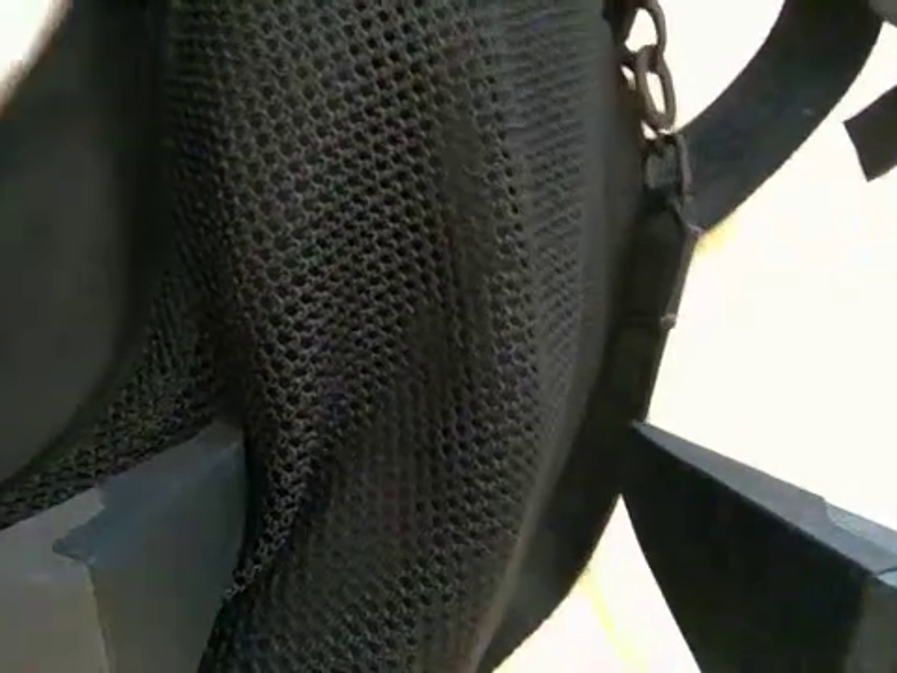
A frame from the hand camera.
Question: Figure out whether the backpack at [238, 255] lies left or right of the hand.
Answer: left

